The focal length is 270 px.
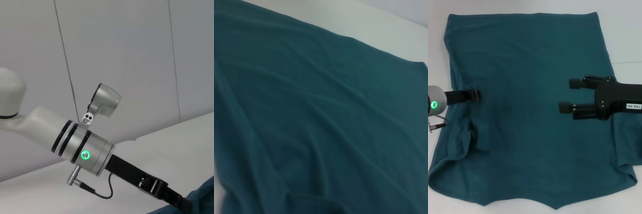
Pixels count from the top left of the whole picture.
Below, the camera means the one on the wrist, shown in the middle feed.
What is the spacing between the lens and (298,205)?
9.68 inches

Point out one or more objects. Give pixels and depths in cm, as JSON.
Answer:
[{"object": "shirt", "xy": [326, 111], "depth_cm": 36.9}]

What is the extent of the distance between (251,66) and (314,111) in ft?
0.350

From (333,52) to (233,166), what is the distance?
0.326 metres

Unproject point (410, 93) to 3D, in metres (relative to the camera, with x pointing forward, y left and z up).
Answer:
(0.525, -0.169, 0.025)

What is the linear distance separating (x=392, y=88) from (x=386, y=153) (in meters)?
0.185

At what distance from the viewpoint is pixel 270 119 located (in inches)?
12.26

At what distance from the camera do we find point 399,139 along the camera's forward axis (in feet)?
1.297

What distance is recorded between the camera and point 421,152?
1.297 ft

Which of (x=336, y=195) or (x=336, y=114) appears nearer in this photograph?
(x=336, y=195)

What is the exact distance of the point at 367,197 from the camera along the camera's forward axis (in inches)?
11.41

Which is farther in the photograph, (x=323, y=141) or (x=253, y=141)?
(x=323, y=141)

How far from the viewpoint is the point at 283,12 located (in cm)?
55.2

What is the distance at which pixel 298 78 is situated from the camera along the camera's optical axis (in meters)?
0.400

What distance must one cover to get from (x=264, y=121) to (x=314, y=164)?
0.244 feet

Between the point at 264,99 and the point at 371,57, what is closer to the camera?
the point at 264,99

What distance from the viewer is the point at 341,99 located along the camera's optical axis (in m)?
0.408

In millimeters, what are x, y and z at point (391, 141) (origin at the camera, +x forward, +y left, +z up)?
(385, -99, -48)
